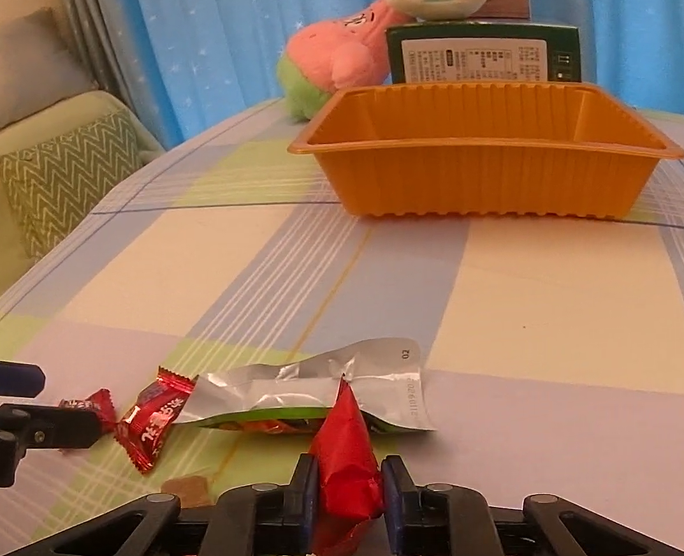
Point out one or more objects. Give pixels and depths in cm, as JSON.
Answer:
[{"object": "orange ribbed plastic tray", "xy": [485, 182], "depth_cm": 31.7}, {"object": "red snack packet", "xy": [346, 466], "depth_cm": 12.1}, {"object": "green box", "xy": [485, 54], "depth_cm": 45.1}, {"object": "silver foil pouch", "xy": [312, 393], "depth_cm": 19.8}]

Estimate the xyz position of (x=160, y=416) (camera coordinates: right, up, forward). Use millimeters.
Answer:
(-88, -65, 212)

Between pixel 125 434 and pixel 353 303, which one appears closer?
pixel 125 434

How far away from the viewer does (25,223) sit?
3.589ft

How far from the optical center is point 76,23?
1.299 metres

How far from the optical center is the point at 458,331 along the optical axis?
0.251 metres

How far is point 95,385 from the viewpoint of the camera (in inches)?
10.34

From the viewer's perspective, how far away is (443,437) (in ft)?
0.643

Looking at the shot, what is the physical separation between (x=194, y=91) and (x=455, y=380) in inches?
52.53

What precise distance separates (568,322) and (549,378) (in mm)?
46

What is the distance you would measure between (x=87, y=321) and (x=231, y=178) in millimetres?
233

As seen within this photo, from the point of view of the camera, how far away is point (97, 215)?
505mm

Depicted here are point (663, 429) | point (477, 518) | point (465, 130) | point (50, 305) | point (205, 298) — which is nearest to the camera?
point (477, 518)

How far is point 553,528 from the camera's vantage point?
0.069 m

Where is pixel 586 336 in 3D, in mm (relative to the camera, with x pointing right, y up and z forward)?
(131, -28, 231)

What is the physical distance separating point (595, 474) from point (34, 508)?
10.67 inches

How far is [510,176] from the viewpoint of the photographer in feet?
1.009
